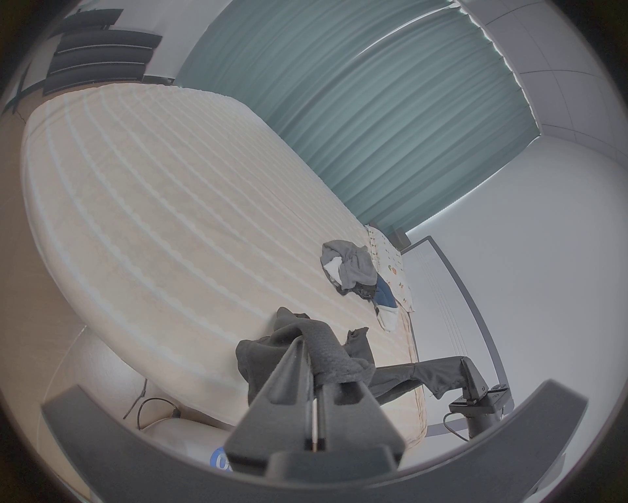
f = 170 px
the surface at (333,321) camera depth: 0.501m
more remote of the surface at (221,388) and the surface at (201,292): the surface at (201,292)
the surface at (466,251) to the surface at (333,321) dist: 1.238m
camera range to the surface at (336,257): 0.647m
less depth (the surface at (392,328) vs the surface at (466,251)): the surface at (392,328)
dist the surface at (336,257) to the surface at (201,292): 0.478m
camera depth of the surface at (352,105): 1.192m
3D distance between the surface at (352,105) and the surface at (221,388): 1.865m
